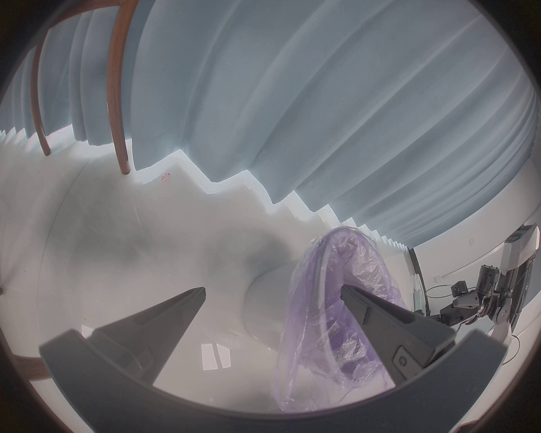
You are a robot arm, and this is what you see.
<question>Of the spot at <274, 87> and the spot at <174, 224>, which one is farther from the camera?</question>
<answer>spot at <174, 224></answer>
<question>Camera distance of the spot at <297, 242>? [cm] Leave out the unit.</question>
<answer>48.3</answer>
<question>Report the point-to-point distance between the spot at <309, 126> and the spot at <297, 242>. [cm] Leave out the unit.</question>
<answer>34.7</answer>
<question>How far back from the lens is the spot at <309, 126>? [cm] Leave out the unit.</question>
<answer>30.6</answer>
